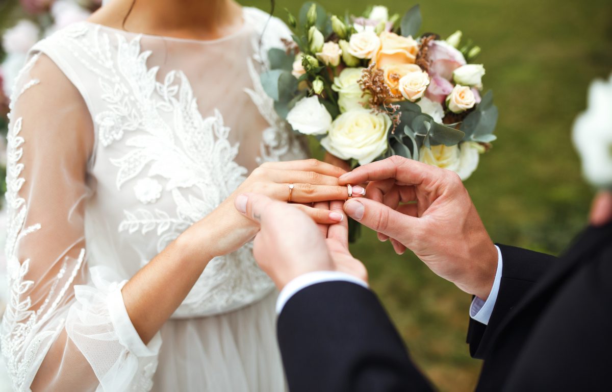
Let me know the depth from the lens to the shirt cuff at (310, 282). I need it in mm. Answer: 656 millimeters
